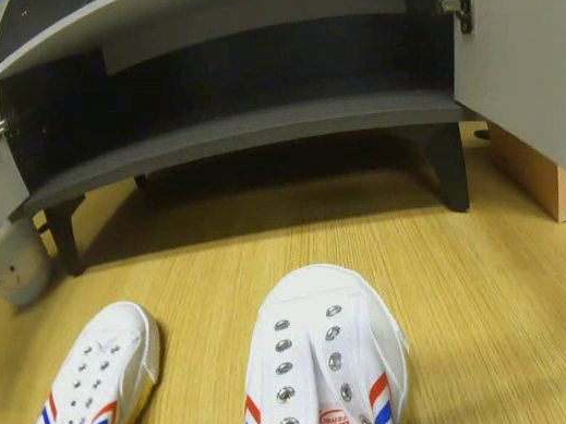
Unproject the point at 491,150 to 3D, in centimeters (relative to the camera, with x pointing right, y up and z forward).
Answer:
(29.9, 11.6, 44.5)

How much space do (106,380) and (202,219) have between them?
0.267 meters

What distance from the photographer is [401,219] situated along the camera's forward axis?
0.340 m

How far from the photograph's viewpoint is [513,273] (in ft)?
0.779

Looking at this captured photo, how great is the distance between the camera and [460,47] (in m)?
0.223

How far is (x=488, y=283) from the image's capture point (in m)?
0.236

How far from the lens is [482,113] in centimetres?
21.6

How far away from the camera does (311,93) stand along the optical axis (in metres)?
0.376

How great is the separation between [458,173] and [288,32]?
1.300ft

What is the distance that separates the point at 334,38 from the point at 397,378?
0.560m

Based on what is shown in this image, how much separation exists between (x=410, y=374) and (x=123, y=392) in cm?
19.6

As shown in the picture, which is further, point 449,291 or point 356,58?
point 356,58

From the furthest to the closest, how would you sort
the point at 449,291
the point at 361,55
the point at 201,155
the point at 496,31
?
the point at 361,55 → the point at 201,155 → the point at 449,291 → the point at 496,31

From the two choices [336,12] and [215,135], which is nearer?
[215,135]

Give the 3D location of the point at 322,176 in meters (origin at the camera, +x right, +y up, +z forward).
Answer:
(0.051, 0.055, 0.464)

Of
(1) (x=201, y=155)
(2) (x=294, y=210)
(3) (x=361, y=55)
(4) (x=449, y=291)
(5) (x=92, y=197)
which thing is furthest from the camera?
(5) (x=92, y=197)

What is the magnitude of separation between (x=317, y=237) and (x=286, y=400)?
0.224 m

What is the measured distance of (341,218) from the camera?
0.365 metres

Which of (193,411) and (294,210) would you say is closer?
(193,411)

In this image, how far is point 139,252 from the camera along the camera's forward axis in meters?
0.403

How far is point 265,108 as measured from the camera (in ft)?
1.150

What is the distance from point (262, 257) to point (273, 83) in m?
0.365

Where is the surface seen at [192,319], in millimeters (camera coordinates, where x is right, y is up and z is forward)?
(-83, -100, 282)
